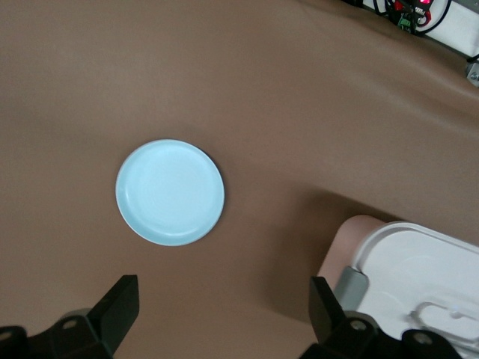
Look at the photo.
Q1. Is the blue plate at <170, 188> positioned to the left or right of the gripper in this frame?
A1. Should be left.

